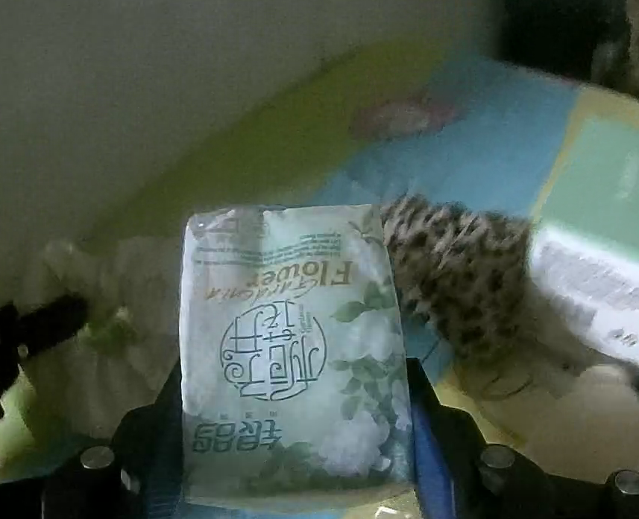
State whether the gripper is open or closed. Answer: The gripper is open, with its jaws apart on either side of a pack.
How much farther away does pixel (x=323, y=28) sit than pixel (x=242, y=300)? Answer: ~32 centimetres
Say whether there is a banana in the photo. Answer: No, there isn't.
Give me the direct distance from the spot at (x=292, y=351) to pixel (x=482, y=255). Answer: ~12 centimetres
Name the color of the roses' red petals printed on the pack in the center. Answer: The printed flowers are white, not red.
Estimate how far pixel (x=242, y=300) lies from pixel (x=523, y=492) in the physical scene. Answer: ~7 centimetres
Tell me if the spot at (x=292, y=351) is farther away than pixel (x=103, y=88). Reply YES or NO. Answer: NO
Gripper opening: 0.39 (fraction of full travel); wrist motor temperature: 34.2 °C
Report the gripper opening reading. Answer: 0.39 of full travel
